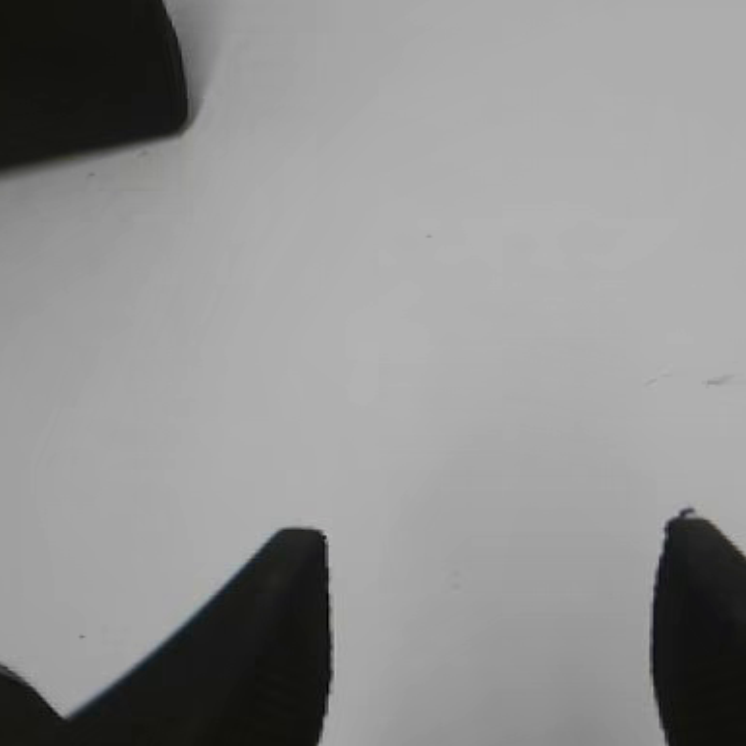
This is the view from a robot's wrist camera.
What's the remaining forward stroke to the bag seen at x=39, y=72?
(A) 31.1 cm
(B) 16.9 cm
(A)

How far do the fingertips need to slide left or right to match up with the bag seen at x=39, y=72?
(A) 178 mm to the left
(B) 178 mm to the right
(A)

